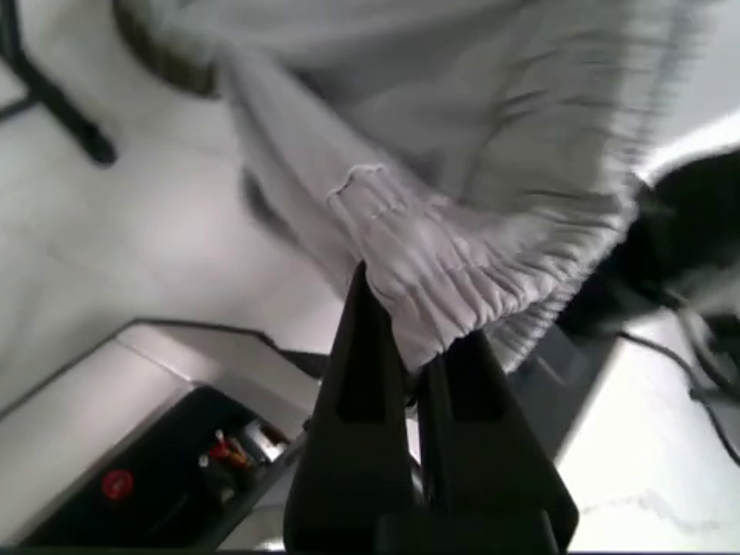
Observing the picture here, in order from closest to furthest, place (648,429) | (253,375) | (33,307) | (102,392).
(102,392)
(253,375)
(33,307)
(648,429)

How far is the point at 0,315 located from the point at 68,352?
10.2 cm

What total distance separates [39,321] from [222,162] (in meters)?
0.399

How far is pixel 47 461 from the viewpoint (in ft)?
1.520

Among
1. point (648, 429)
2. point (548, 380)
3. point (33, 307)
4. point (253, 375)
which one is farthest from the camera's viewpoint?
point (648, 429)

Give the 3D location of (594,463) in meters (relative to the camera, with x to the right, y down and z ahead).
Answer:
(0.538, 0.445, 1.192)

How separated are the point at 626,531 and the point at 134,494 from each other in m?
1.162

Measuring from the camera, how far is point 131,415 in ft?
1.673

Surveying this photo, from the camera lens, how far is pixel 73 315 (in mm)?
724

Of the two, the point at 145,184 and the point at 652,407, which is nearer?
the point at 145,184

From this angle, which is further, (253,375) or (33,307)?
(33,307)

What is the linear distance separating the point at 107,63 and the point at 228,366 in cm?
61.1

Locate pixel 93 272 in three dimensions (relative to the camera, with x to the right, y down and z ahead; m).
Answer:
(-0.425, -0.008, 0.750)

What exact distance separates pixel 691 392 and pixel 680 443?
16.7 cm

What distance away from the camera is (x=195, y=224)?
849 mm

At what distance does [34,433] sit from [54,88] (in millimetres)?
561

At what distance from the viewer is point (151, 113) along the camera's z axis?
0.856 meters

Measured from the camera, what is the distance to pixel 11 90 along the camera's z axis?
749 mm

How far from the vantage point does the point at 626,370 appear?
4.359ft

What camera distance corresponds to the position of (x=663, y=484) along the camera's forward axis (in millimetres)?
1287

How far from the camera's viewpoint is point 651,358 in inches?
53.08

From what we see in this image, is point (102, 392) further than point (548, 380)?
Yes

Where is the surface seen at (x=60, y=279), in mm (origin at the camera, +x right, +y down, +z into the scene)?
(-461, 4, 726)
